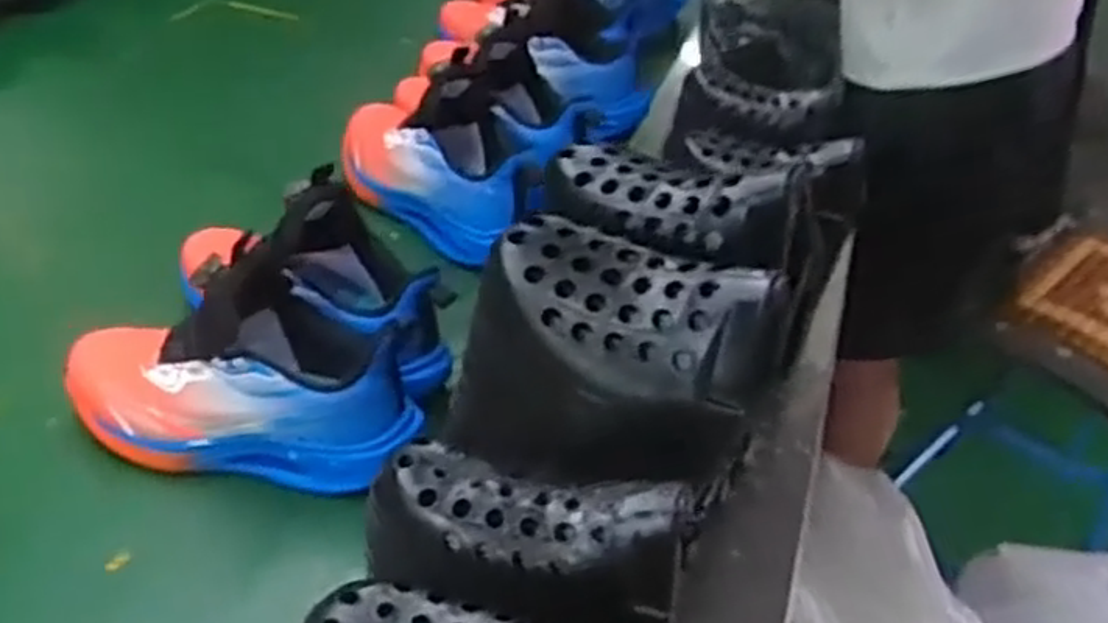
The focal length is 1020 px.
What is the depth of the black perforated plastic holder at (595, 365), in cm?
52.8
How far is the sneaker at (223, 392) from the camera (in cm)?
70.7
